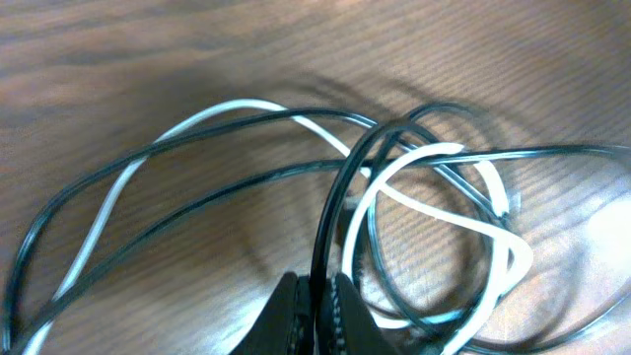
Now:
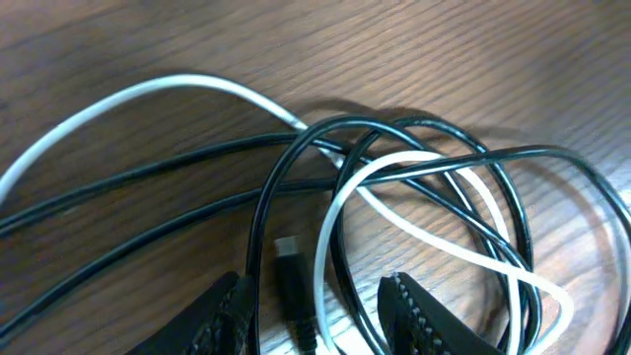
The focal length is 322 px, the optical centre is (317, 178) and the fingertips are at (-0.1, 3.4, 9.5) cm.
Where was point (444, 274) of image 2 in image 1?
[437, 236]
